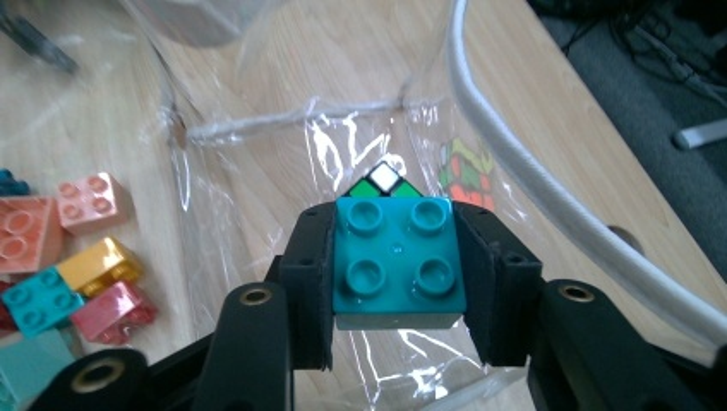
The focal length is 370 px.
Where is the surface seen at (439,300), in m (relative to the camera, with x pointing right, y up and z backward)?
(0.018, -0.022, -0.087)

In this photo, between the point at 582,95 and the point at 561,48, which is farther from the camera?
the point at 561,48

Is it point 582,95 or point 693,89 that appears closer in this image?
point 582,95

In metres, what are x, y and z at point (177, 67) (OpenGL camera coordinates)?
(-0.157, 0.117, -0.315)

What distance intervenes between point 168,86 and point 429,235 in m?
0.29

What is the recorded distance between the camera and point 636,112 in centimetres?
141.8

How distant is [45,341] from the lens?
207mm

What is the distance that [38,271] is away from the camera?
0.706ft

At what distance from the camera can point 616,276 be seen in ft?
0.28

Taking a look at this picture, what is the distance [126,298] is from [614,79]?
1779 millimetres

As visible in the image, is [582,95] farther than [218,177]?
Yes

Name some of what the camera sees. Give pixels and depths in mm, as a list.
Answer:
- teal brick (396, 259): 93 mm

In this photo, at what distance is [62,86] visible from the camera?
286 millimetres

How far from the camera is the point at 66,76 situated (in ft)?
0.95

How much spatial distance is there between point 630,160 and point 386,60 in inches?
10.40

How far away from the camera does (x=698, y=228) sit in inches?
49.25

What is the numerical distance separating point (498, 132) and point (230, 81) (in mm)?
279

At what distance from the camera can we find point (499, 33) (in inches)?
16.02
